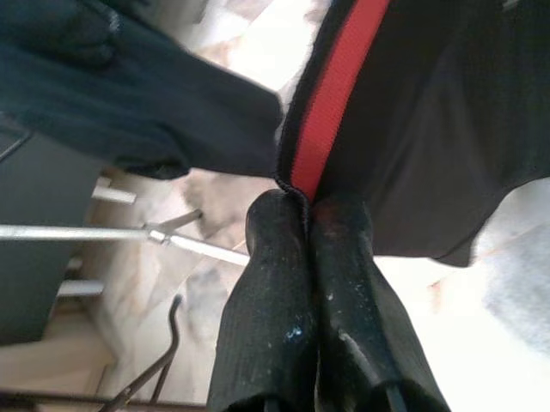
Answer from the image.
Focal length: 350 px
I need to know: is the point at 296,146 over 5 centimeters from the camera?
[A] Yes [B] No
[A] Yes

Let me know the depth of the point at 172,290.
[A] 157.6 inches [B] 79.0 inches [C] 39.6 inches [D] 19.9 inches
[C] 39.6 inches

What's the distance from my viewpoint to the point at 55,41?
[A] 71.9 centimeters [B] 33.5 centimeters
[B] 33.5 centimeters

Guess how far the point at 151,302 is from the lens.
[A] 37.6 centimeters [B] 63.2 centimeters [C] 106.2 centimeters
[C] 106.2 centimeters

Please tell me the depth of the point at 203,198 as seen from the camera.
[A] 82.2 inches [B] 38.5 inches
[B] 38.5 inches

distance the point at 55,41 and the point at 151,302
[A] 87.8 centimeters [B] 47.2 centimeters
[A] 87.8 centimeters

